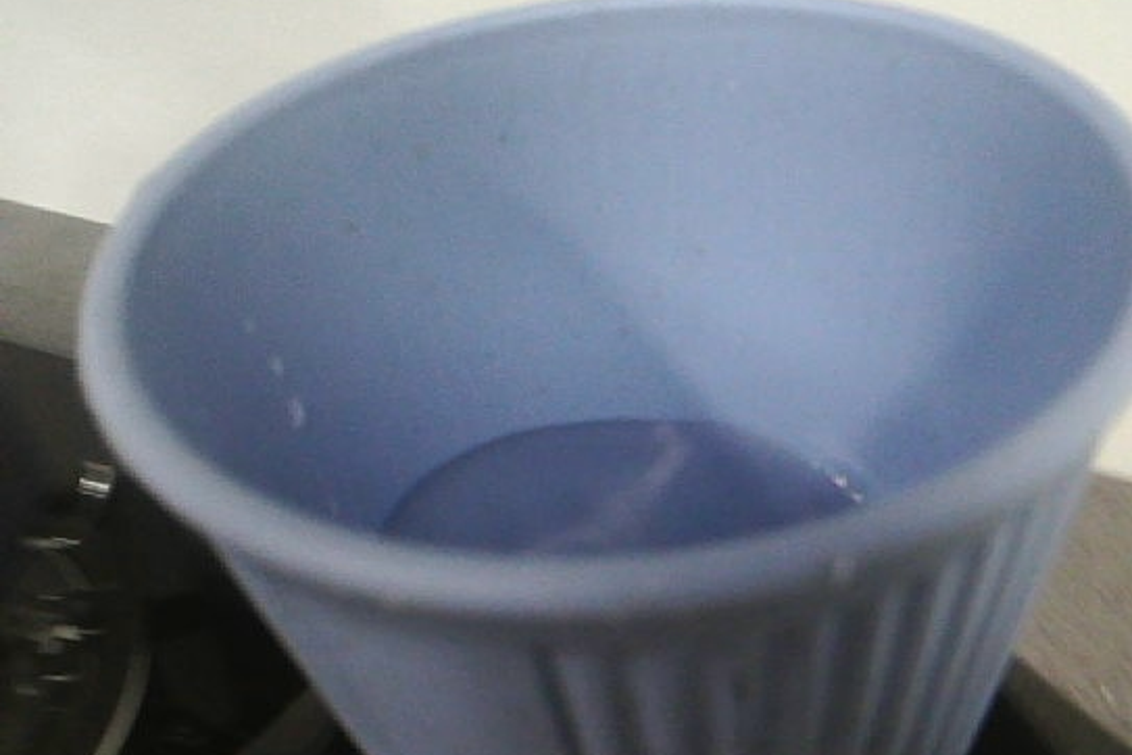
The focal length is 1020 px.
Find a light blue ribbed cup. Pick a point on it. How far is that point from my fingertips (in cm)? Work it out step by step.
Where the fingertips would meet: at (681, 725), depth ≈ 11.7 cm
Light blue ribbed cup: at (628, 242), depth ≈ 12.2 cm
Forward = object depth − fingertip depth = 12.2 − 11.7 = 0.5 cm
Right of the fingertips ≈ -0.6 cm
Down from the fingertips ≈ -5.6 cm
Total distance = √(forward² + right² + down²) = √(0.5² + (-0.6)² + (-5.6)²) = 5.7 cm
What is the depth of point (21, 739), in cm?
27.6
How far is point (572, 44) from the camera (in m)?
0.109
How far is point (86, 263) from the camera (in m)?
0.491
